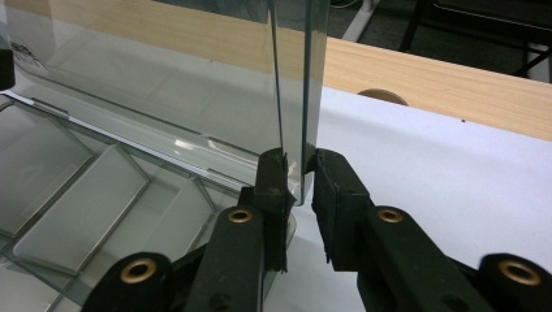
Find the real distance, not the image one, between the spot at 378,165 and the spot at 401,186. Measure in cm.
1.9 cm.
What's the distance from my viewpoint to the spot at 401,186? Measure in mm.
170 mm.
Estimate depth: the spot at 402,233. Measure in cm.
6.3 cm.
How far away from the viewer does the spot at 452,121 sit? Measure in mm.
192 mm.
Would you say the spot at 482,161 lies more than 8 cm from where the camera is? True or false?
True.
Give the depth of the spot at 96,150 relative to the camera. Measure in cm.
18.4 cm.
